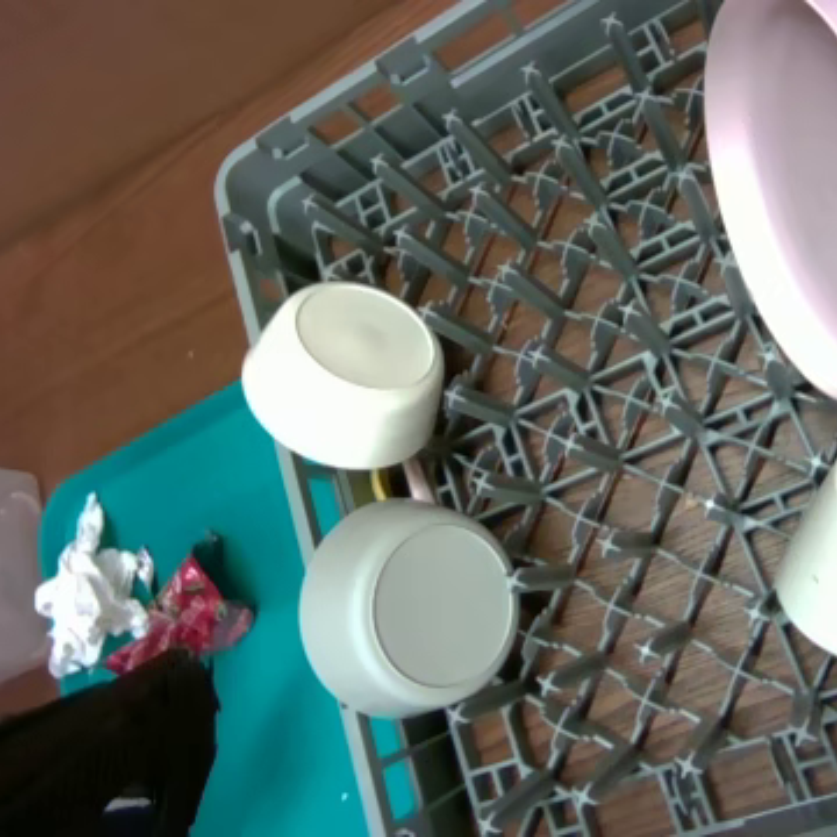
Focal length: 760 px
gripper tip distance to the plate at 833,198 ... 30.9 centimeters
